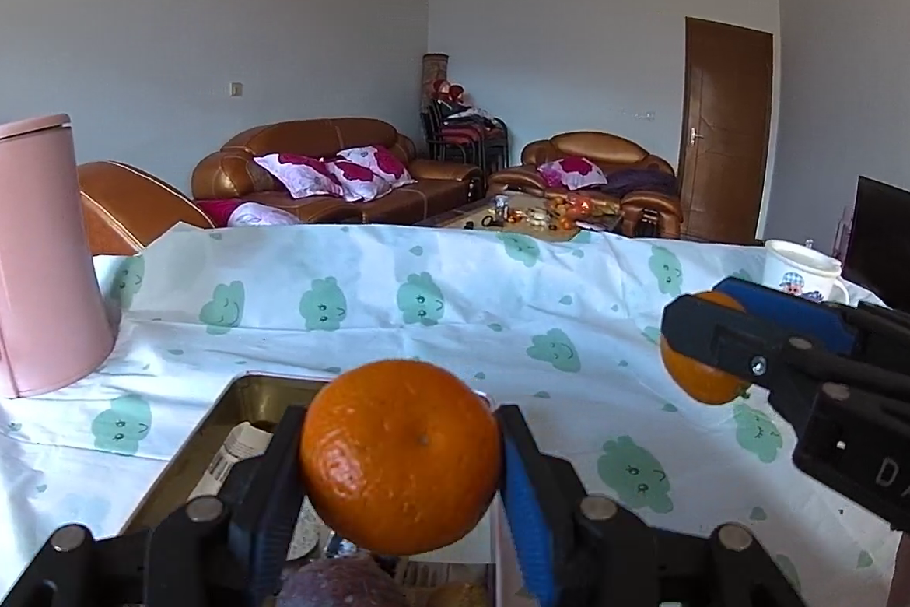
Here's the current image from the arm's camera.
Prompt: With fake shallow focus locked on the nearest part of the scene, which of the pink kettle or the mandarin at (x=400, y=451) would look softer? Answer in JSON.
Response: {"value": "the pink kettle"}

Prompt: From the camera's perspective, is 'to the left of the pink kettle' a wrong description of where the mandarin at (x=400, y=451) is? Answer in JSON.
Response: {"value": "yes"}

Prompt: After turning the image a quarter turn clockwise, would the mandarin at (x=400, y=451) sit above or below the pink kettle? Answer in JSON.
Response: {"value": "below"}

